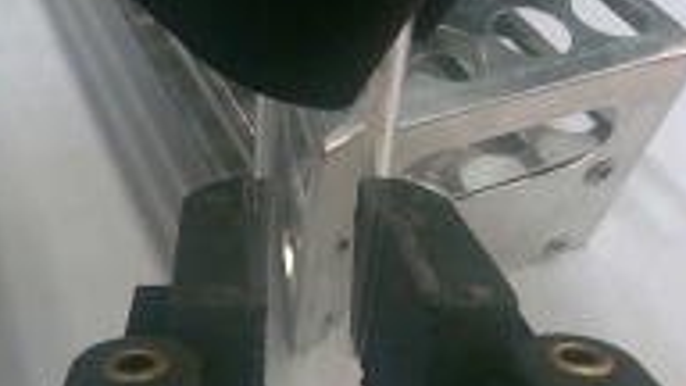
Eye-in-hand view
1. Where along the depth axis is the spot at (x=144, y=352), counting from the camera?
The depth is 72 millimetres.
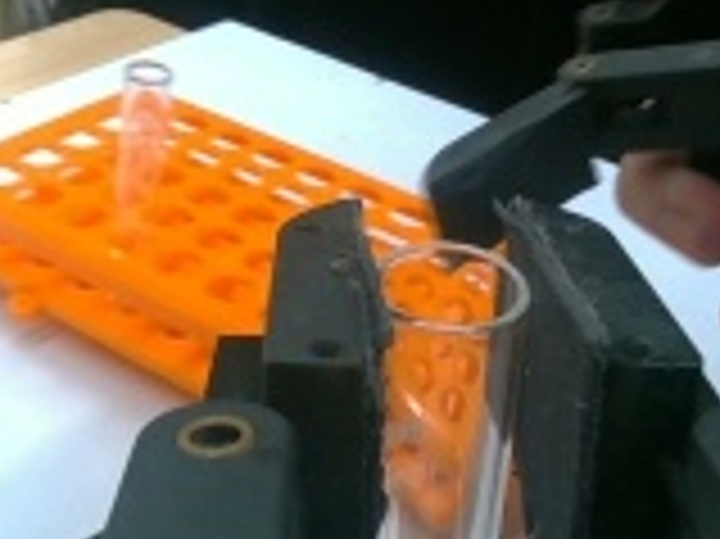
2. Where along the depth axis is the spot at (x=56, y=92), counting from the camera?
The depth is 557 millimetres.
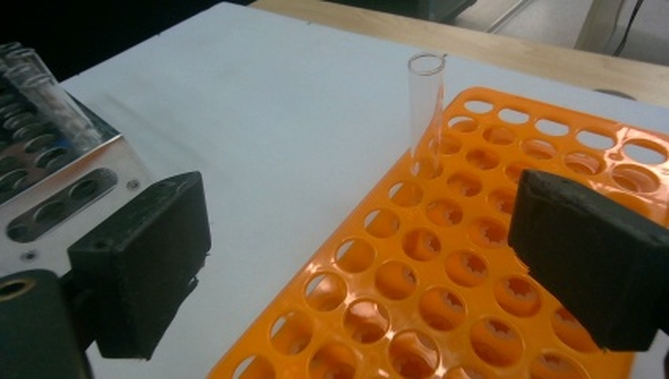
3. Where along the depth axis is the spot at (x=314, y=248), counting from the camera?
The depth is 227 millimetres.
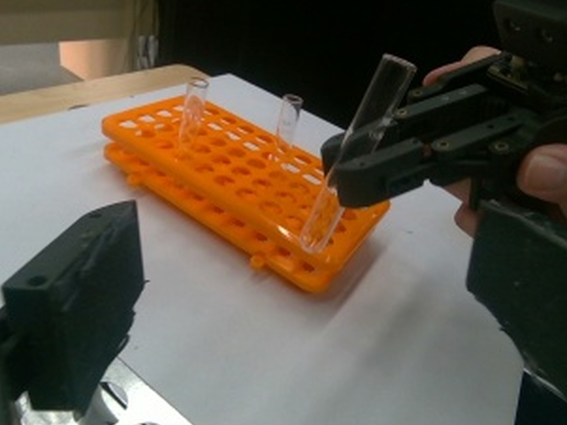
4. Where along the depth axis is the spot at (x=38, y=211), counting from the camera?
The depth is 314 millimetres.
